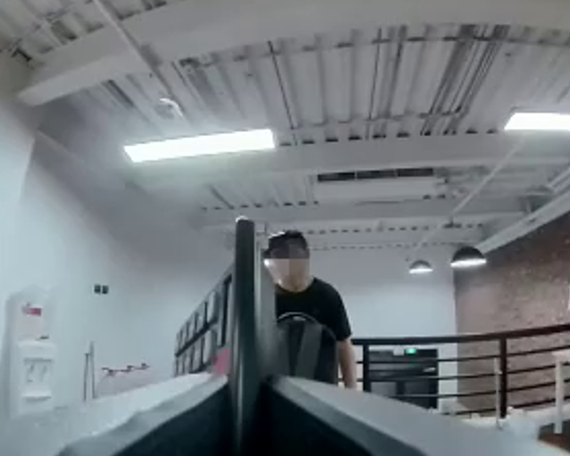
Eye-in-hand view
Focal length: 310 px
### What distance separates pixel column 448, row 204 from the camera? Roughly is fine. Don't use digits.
Fourteen feet.

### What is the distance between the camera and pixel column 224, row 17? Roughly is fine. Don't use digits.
Five feet.

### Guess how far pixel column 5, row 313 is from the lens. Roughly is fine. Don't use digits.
Six feet.

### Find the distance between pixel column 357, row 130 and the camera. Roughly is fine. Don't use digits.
Ten feet.

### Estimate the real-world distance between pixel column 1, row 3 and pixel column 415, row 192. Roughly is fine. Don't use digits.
Fourteen feet.

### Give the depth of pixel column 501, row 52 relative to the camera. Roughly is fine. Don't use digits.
Six feet.

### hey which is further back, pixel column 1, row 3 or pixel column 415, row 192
Pixel column 415, row 192.

